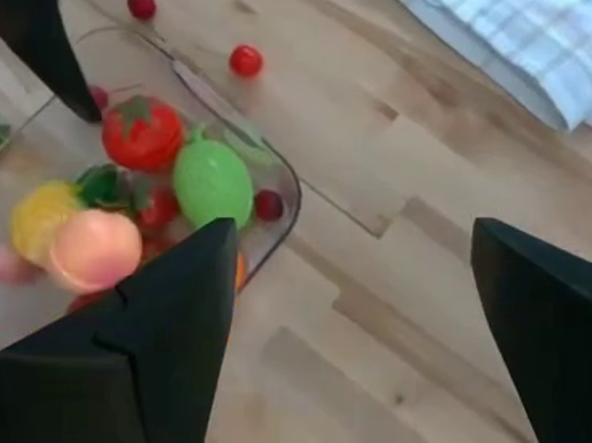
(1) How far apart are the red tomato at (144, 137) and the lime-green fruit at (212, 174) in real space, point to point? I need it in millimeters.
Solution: 51 mm
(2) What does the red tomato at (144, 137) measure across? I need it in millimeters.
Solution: 50 mm
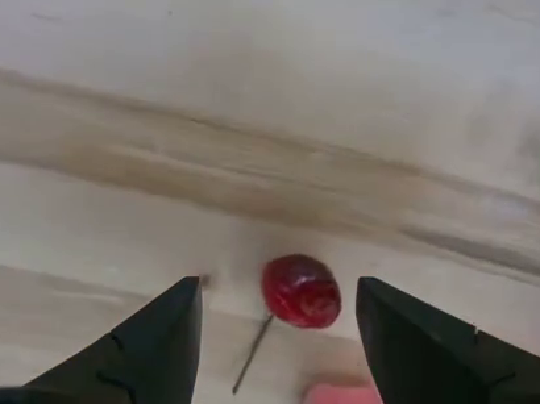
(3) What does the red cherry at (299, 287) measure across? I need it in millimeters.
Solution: 22 mm
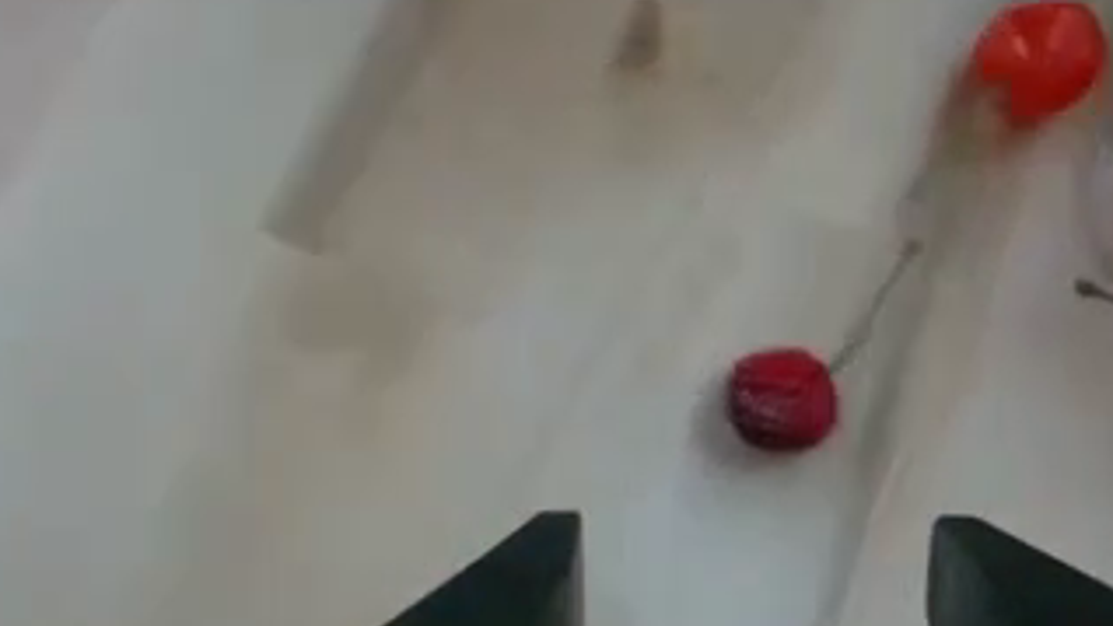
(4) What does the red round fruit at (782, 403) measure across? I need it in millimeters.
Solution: 20 mm
